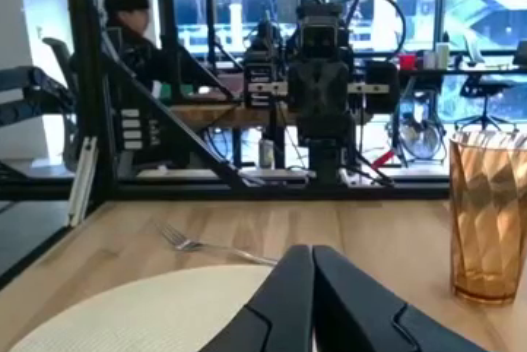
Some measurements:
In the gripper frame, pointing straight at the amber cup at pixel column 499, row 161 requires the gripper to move down.
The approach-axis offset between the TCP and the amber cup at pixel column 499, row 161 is 30.0 cm.
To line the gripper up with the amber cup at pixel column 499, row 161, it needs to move 18.5 cm to the right.
